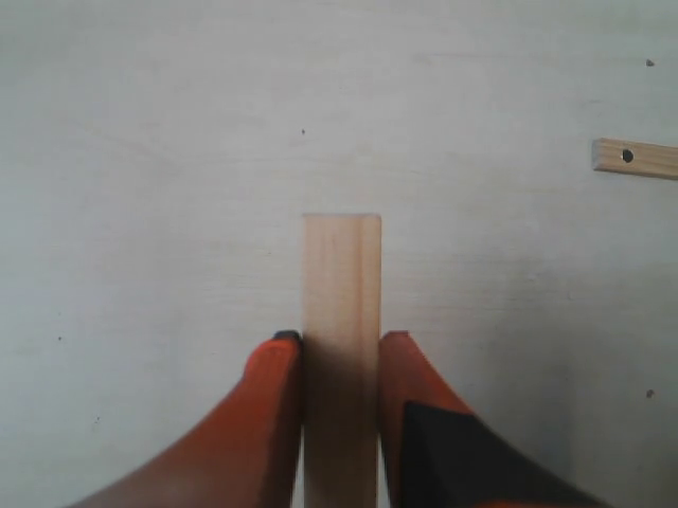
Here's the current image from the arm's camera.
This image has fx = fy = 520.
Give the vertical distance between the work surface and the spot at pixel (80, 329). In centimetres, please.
0.0 cm
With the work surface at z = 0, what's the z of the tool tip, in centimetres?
14.6 cm
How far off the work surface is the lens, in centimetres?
26.6 cm
